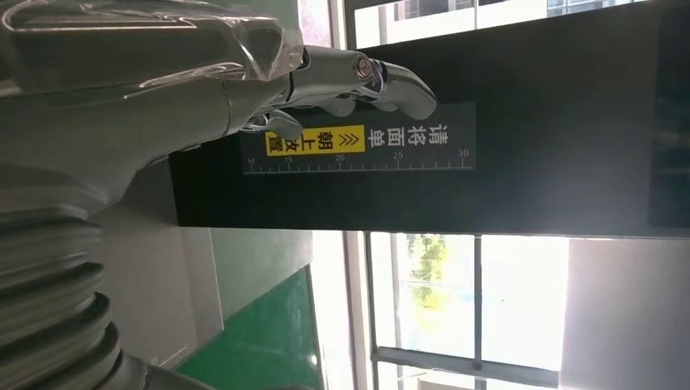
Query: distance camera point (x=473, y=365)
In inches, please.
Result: 96.4 inches.
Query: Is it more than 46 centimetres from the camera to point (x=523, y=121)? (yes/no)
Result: No.
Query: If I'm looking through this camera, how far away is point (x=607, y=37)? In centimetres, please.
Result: 21.1 centimetres.
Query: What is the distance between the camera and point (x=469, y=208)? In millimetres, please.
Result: 261 millimetres.
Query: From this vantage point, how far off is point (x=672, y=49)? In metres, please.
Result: 0.202 metres.
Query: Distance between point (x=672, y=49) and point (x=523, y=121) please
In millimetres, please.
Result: 85 millimetres.
